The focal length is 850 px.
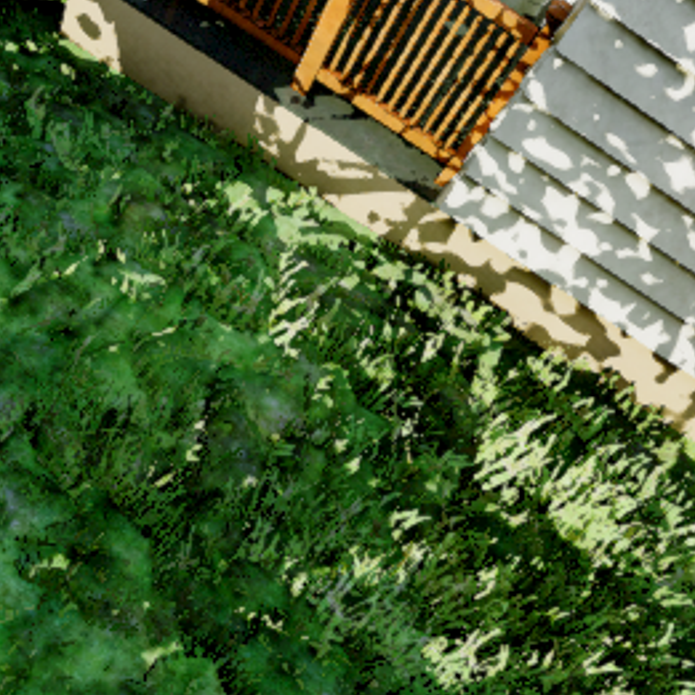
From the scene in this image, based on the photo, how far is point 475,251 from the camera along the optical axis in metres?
4.19

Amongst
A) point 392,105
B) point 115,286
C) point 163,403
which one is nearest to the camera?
point 163,403

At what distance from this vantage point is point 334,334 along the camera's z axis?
142 inches

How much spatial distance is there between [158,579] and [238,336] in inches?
42.6

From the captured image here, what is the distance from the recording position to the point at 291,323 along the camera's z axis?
377cm

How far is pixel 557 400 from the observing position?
13.5 ft

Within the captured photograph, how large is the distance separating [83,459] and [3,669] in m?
0.69

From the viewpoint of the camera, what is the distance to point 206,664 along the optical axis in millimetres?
2825

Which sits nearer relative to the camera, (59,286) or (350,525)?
(350,525)

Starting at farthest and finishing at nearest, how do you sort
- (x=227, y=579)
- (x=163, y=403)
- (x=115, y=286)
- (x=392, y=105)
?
1. (x=392, y=105)
2. (x=115, y=286)
3. (x=163, y=403)
4. (x=227, y=579)

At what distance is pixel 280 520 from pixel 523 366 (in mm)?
1674

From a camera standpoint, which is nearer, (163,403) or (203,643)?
(203,643)

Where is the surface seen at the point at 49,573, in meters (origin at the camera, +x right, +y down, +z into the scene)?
(-0.87, 0.66, 2.79)

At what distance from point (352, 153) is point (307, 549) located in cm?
193

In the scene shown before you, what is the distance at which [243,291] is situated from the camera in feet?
12.1

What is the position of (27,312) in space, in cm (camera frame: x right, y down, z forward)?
(-114, -15, 330)

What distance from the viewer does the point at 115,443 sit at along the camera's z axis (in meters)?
3.00

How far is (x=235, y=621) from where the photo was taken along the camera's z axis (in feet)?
9.63

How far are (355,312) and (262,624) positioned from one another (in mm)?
1504

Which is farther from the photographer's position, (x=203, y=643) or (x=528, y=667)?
(x=528, y=667)

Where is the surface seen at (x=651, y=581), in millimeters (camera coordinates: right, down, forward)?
(1373, 1032, 3762)

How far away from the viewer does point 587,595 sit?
3.52 m

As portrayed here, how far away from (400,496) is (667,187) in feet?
5.75
